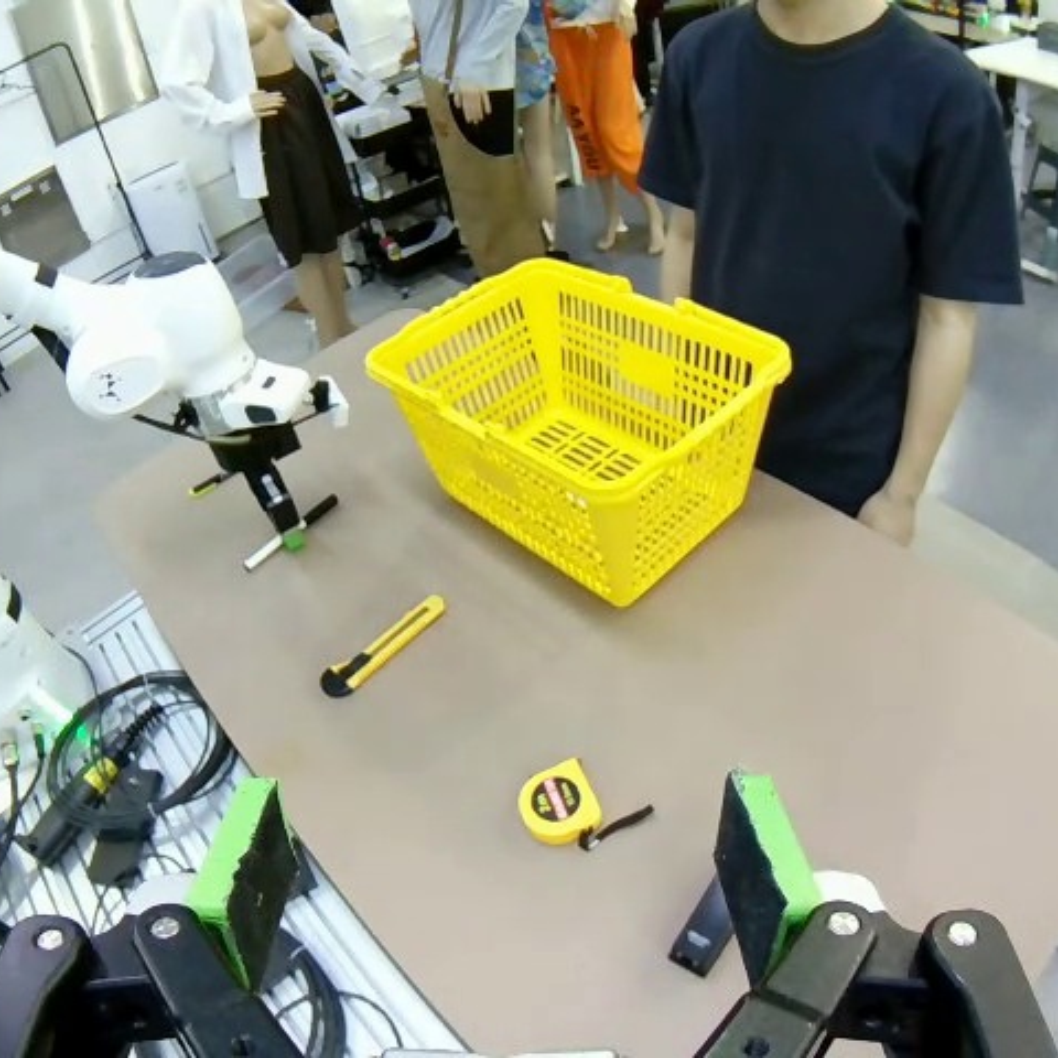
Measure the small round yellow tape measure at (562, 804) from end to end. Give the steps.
Actual size ≈ 5.8 cm
Endpoints: (524, 823), (591, 790)
Size in pixels = sqrt((591 - 524)^2 + (823 - 790)^2) = 75 px
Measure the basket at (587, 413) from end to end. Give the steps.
Actual size ≈ 36.7 cm
Endpoints: (443, 306), (740, 501)
Size in pixels = sqrt((740 - 443)^2 + (501 - 306)^2) = 355 px
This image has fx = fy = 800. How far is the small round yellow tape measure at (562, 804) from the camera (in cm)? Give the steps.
Depth = focal length * actual size / size in pixels = 800 * 5.8 / 75 = 61.9 cm
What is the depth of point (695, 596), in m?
0.739
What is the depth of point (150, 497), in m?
1.020
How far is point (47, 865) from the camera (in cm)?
80.4
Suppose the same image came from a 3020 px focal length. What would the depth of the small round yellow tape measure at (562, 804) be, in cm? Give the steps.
Depth = focal length * actual size / size in pixels = 3020 * 5.8 / 75 = 233.5 cm
